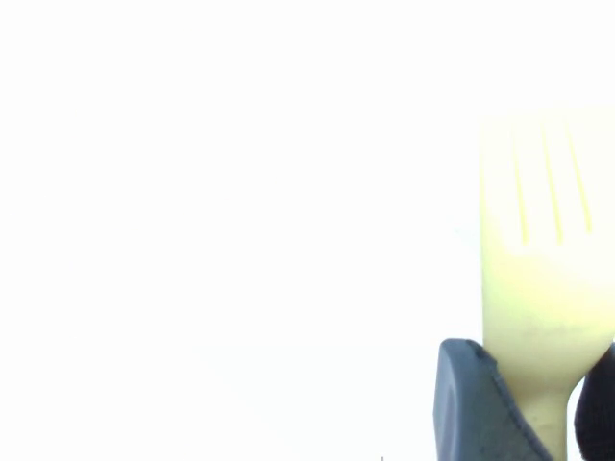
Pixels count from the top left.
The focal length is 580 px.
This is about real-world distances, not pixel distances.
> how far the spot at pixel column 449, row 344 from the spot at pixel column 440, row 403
Around 0.4 in
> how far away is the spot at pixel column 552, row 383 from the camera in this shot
Around 4.2 in
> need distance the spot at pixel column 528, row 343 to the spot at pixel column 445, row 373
Around 0.6 in
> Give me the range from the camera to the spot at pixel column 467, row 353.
Around 4.1 in
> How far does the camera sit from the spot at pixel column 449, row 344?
Around 4.3 in
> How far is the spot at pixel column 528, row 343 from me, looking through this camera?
Around 4.1 in
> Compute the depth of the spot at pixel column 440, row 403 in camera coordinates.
Around 4.3 in
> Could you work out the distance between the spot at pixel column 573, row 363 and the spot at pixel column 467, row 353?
Around 0.8 in
